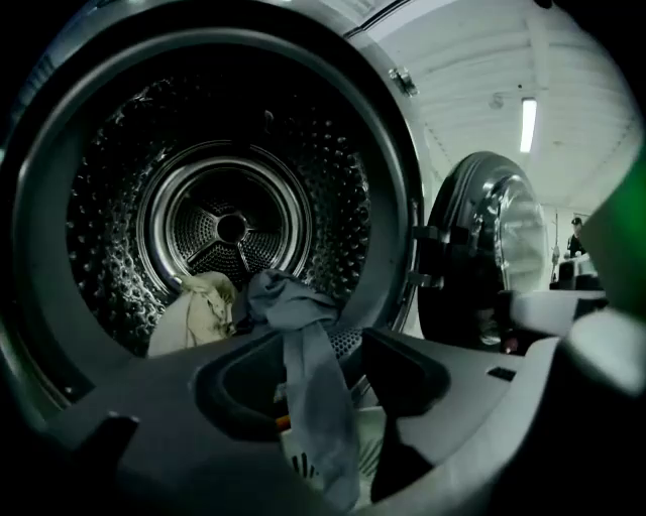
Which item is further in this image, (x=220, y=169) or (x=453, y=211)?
(x=220, y=169)

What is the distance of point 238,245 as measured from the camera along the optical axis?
48.7cm

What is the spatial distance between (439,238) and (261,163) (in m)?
0.557

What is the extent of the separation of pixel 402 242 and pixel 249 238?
48.4 cm

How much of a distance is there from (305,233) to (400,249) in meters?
0.437

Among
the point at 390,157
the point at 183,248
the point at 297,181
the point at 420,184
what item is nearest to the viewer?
the point at 390,157

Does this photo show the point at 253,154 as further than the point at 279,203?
No

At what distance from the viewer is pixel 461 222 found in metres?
0.163

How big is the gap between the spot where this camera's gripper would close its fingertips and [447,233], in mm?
194

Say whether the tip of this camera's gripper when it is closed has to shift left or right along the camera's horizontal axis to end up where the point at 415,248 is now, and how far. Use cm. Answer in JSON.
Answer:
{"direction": "right", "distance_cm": 12.7}

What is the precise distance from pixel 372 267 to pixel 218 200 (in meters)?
0.510

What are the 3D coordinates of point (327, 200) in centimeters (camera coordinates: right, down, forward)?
(1.4, -18.8, 48.1)

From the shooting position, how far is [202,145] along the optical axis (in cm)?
32.2

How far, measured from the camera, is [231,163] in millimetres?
413

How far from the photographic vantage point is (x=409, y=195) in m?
0.191

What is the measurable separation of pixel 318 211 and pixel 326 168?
0.568ft

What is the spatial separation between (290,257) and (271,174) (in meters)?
0.315

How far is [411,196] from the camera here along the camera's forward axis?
7.58 inches

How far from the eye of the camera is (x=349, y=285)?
399mm

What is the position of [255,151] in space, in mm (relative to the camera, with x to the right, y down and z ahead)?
(-226, -356, 428)

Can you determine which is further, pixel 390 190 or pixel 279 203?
pixel 279 203

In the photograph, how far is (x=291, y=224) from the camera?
57.3 cm

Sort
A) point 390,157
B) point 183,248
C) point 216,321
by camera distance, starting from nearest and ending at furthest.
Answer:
1. point 390,157
2. point 216,321
3. point 183,248

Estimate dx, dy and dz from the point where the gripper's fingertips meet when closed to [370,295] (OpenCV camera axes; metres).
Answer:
(0.064, 0.006, 0.111)

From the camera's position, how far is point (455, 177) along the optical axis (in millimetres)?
169

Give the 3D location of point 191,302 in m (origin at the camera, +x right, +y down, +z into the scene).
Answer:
(-0.227, 0.079, 0.208)

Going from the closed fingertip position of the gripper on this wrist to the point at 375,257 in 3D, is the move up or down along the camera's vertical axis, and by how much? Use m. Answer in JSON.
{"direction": "up", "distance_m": 0.053}
